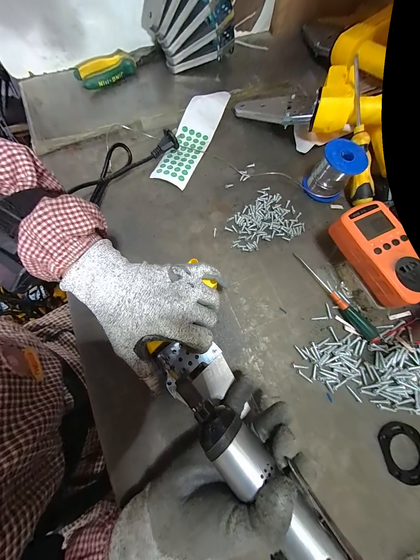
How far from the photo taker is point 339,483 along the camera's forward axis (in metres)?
0.224

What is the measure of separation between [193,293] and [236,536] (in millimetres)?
182

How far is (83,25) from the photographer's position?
1.126ft

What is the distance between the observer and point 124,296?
0.192 m

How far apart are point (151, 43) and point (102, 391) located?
2.063 feet

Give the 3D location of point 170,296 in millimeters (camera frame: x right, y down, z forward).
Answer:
(-38, 15, 193)

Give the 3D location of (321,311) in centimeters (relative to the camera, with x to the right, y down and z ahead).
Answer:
(15.4, 4.4, 27.8)

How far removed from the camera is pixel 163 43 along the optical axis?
357 mm

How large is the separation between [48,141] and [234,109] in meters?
0.326

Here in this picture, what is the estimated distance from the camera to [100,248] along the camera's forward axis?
19.9cm

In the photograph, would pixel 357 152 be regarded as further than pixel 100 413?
Yes

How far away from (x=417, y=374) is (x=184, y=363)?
29.5 centimetres

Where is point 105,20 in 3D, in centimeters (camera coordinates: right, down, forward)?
(-18.0, -44.6, 34.4)

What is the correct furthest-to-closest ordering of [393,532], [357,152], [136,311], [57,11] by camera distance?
1. [57,11]
2. [357,152]
3. [393,532]
4. [136,311]

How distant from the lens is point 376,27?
1.150ft

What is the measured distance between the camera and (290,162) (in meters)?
0.354

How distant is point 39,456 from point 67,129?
480mm

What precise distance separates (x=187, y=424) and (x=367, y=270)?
28.4 cm

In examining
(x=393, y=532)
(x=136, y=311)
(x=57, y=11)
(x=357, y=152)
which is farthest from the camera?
(x=57, y=11)

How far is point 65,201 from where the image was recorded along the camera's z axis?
0.576 ft

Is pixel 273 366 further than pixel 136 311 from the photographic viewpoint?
Yes

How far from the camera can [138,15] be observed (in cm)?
35.4

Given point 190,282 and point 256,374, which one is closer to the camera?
point 190,282
